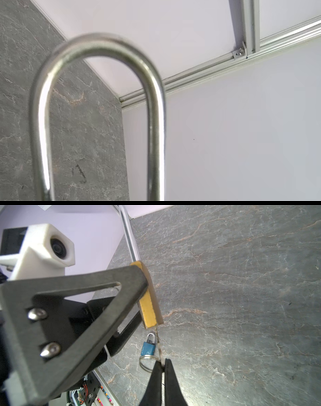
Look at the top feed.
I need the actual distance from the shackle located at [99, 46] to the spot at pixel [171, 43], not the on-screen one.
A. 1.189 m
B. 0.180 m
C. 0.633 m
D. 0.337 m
C
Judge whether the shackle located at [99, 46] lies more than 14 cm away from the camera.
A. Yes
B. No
B
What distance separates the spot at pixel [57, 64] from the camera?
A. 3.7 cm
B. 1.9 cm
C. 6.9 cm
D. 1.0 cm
C
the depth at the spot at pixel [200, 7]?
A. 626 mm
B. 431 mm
A
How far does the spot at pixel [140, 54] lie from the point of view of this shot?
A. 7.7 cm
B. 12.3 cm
A
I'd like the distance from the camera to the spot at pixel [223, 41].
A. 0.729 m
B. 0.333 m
A
